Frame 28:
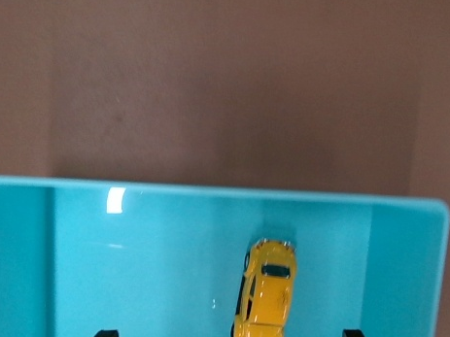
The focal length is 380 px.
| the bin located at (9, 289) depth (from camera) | 27 cm |
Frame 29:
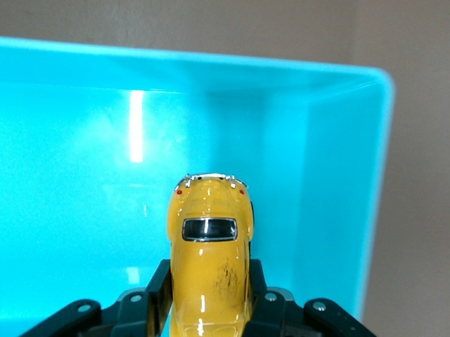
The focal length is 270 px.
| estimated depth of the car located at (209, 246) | 13 cm |
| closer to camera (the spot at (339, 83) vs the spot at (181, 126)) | the spot at (339, 83) |
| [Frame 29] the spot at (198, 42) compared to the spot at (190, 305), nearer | the spot at (190, 305) |
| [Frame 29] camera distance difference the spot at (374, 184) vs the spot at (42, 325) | 8 cm |
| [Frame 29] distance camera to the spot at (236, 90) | 23 cm |
